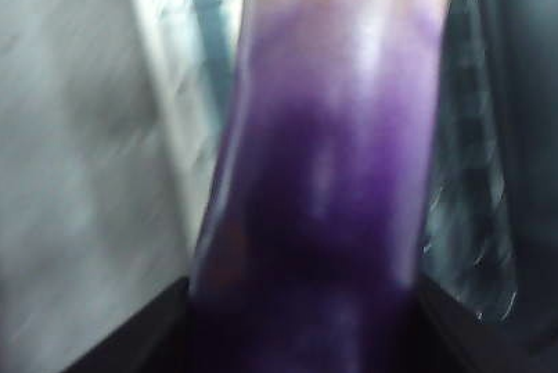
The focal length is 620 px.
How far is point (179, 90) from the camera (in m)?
0.285
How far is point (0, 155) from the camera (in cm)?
23.5
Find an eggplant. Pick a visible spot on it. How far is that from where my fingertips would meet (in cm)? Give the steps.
Where the fingertips would meet: pixel (301, 295), depth ~ 12.3 cm
Eggplant: pixel (320, 232), depth ~ 9.3 cm
Forward = object depth - fingertip depth = 9.3 - 12.3 = -3.0 cm
Right of the fingertips ~ 0.3 cm
Down from the fingertips ~ -1.7 cm
Distance = sqrt(forward**2 + right**2 + down**2) = sqrt((-3.0)**2 + 0.3**2 + (-1.7)**2) = 3.5 cm
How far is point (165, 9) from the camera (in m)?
0.274
